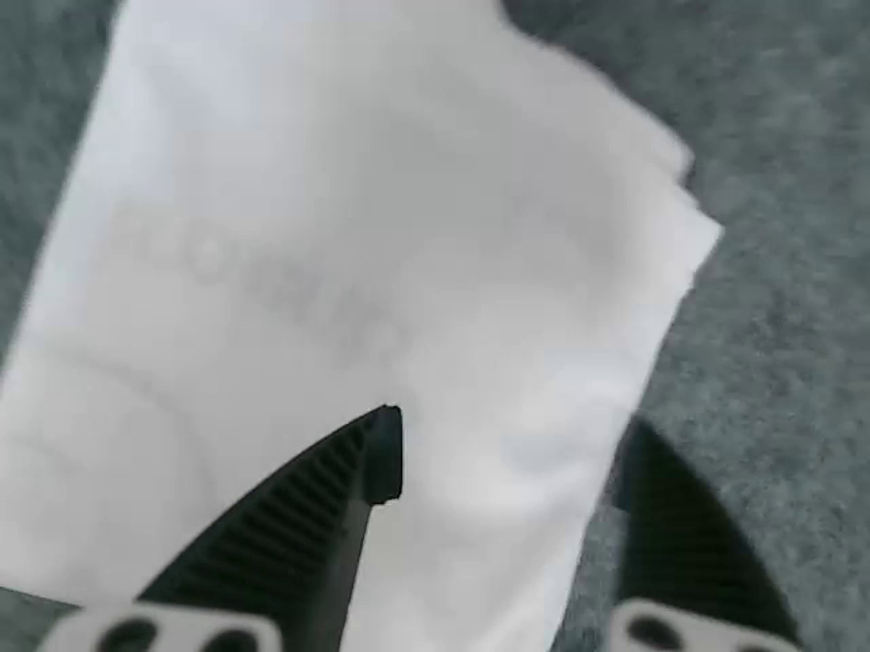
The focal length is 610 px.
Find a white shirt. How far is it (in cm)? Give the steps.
Pixel: (339, 231)
Edges: (49, 228), (629, 417)
Size in the image = sqrt((629 - 49)**2 + (417 - 228)**2) = 610 px
True size ~ 16.0 cm
Distance = focal length * true size / size in the image = 610 * 16.0 / 610 = 16.0 cm
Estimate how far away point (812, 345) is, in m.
0.19
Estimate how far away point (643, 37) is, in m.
0.17
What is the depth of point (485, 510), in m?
0.17
